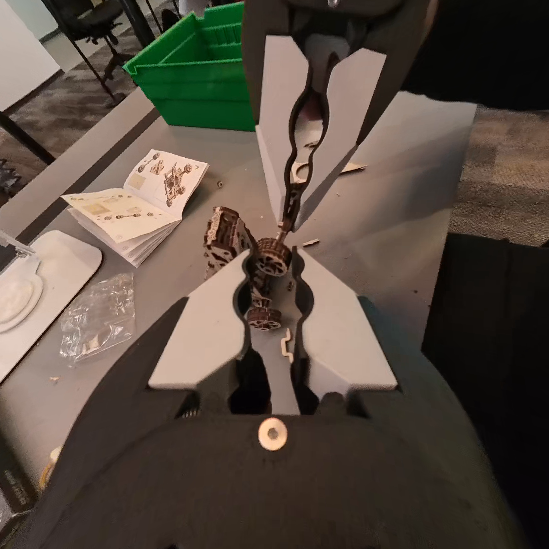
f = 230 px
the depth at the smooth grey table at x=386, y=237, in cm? Its depth is about 24.4 cm.
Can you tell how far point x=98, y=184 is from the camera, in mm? 425 mm.
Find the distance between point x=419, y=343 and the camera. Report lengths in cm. 19.1 cm or so.
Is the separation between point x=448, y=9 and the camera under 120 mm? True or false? false
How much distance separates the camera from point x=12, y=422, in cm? Looks like 23.9 cm.
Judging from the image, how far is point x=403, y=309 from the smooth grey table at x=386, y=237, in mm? approx 79 mm
